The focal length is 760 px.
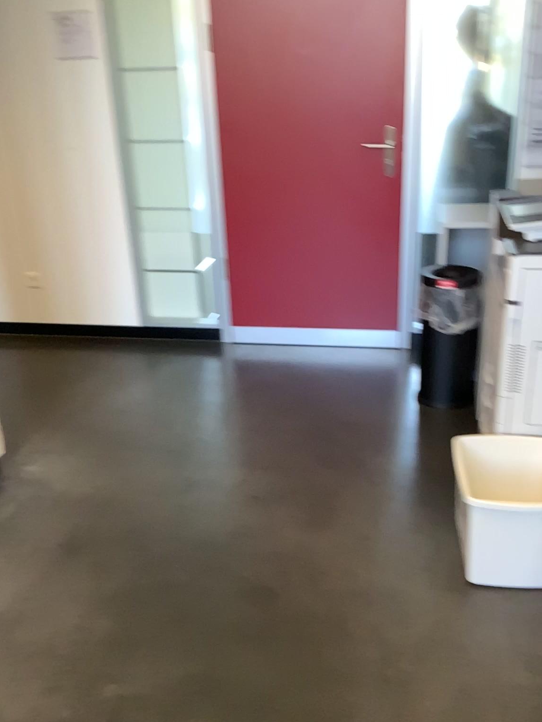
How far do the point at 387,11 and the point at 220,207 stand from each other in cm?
125

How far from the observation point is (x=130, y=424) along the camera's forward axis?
342cm

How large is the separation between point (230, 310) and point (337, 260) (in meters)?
0.67

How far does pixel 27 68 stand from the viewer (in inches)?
157

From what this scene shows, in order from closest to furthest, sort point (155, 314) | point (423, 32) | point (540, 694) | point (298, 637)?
1. point (540, 694)
2. point (298, 637)
3. point (423, 32)
4. point (155, 314)

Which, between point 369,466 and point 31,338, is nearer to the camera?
point 369,466

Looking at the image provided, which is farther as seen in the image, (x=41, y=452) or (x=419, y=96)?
(x=419, y=96)

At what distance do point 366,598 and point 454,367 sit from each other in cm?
138

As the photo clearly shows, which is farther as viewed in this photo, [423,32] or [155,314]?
[155,314]

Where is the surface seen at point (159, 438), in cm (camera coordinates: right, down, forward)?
(-48, 34, 328)

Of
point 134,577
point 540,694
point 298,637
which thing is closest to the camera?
point 540,694

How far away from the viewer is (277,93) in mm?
3780

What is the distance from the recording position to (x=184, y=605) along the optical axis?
2.28 metres

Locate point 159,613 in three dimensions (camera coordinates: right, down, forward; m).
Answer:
(-0.33, 0.75, 2.25)

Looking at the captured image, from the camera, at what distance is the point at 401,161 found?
12.4ft

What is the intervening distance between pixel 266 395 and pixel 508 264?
155 cm

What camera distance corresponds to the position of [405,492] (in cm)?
281

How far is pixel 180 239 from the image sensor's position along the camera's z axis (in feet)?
14.1

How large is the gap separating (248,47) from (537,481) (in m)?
2.51

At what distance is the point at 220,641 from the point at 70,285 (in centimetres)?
280

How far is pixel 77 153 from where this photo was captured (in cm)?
411

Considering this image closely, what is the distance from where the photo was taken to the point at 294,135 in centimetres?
384

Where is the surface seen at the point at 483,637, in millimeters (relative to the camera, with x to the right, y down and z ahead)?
(593, 773, 2092)
